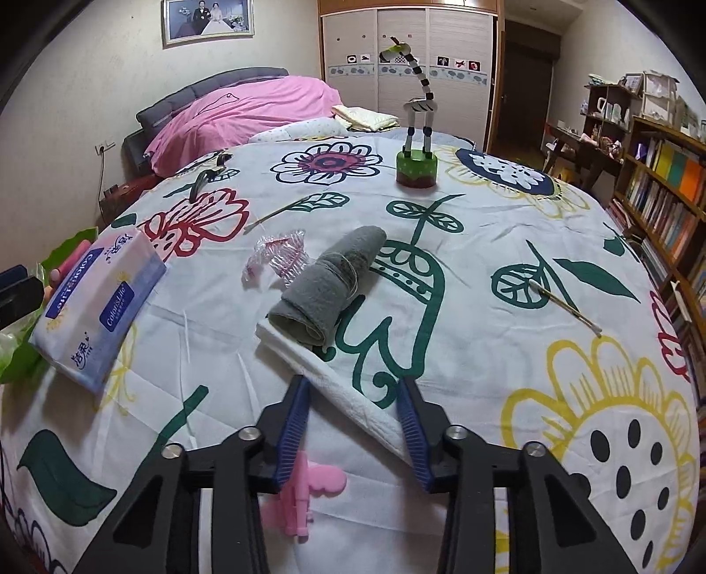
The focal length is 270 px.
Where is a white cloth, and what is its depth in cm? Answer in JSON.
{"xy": [335, 389], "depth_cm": 12.2}
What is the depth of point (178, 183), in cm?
34.8
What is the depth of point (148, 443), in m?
0.10
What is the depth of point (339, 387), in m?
0.12
